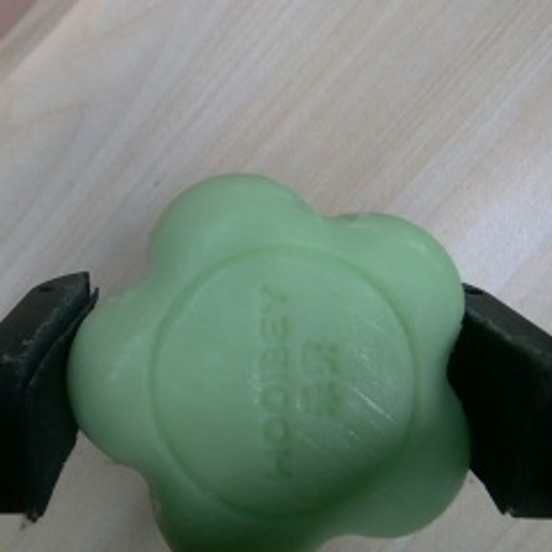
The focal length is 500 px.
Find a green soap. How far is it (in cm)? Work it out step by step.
Pixel: (261, 389)
Edges: (70, 363), (445, 363)
Apparent span = 445 - 70 = 375 px
Physical span: about 5.8 cm
Distance from the camera = focal length * physical span / apparent span = 500 * 5.8 / 375 = 7.7 cm
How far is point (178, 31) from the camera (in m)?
0.150
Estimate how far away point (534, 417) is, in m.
0.069
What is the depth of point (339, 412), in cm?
7.2
